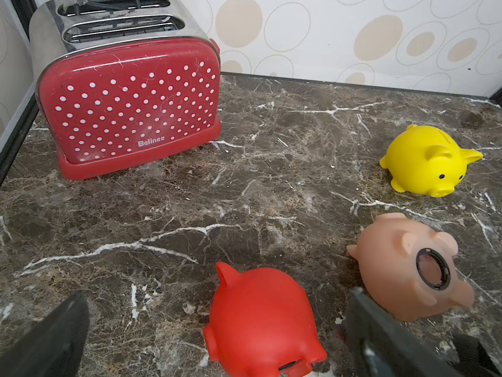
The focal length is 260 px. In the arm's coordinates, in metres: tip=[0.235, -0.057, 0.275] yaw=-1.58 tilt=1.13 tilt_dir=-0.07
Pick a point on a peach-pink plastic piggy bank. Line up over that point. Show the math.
Peach-pink plastic piggy bank: pixel (403, 254)
Spot straight below the gripper: (187, 356)
Offset right in the image: about 0.243 m
Offset up in the image: about 0.089 m
Image right, in the arm's axes = (cos(yaw), sin(yaw)) = (cos(-1.58), sin(-1.58)) = (-0.009, -1.000)
Image up, in the arm's axes = (-sin(yaw), cos(yaw)) = (1.000, -0.009)
Move = offset right * image right + offset up * image up = 0.243 * (-0.009, -1.000) + 0.089 * (1.000, -0.009) = (0.087, -0.244) m
Goal = tip + move = (0.235, -0.057) + (0.087, -0.244) = (0.322, -0.301) m
Distance to move = sqrt(0.087^2 + (-0.244)^2) = 0.259 m
Lined up to begin with (within 0.02 m)? 0.259 >= 0.02, so no
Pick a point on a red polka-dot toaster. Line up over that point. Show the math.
Red polka-dot toaster: pixel (127, 65)
Spot straight below the gripper: (187, 356)
Offset right in the image: about -0.095 m
Offset up in the image: about 0.260 m
Image right, in the arm's axes = (cos(yaw), sin(yaw)) = (cos(-1.58), sin(-1.58)) = (-0.009, -1.000)
Image up, in the arm's axes = (-sin(yaw), cos(yaw)) = (1.000, -0.009)
Move = offset right * image right + offset up * image up = -0.095 * (-0.009, -1.000) + 0.260 * (1.000, -0.009) = (0.261, 0.093) m
Goal = tip + move = (0.235, -0.057) + (0.261, 0.093) = (0.496, 0.036) m
Distance to move = sqrt(0.261^2 + 0.093^2) = 0.277 m
Lined up to begin with (within 0.02 m)? 0.277 >= 0.02, so no
